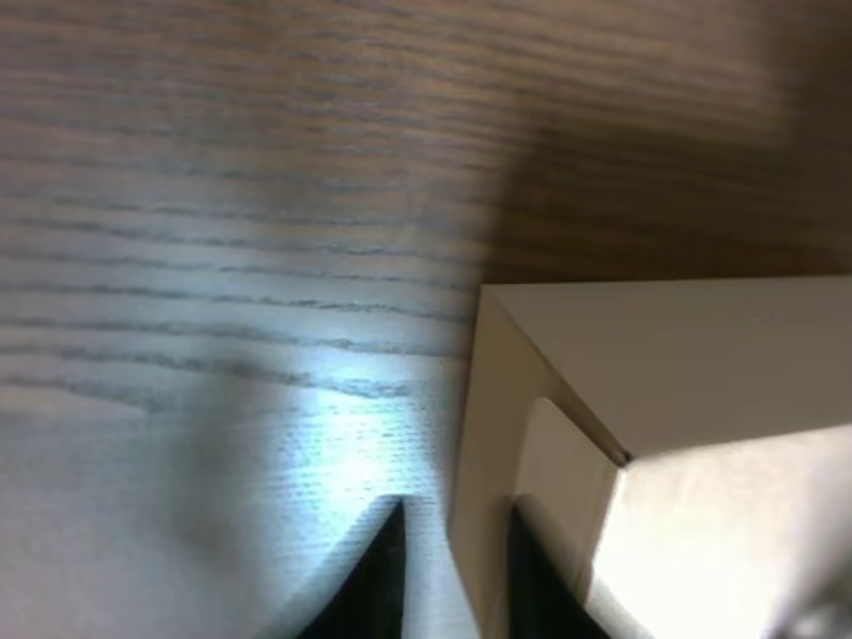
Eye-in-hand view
| left/right shift for the box at (x=733, y=425) | right: 7.0 cm |
| the box at (x=733, y=425) depth estimate | 14.0 cm |
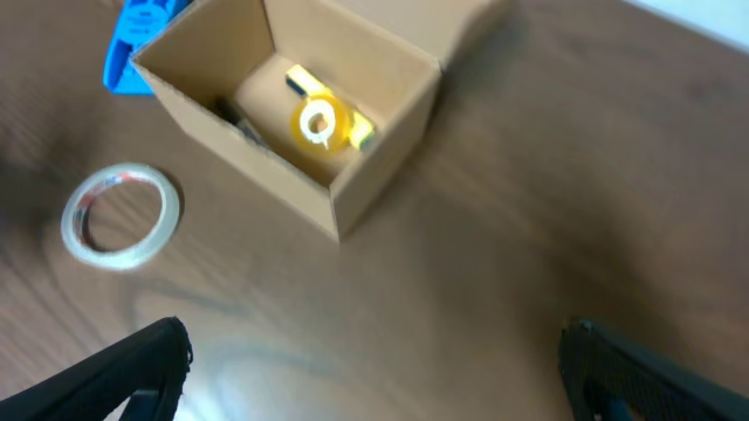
| left/right shift for the tape roll at (x=115, y=261) | left: 21.7 cm |
| the tape roll at (x=115, y=261) depth estimate | 31.7 cm |
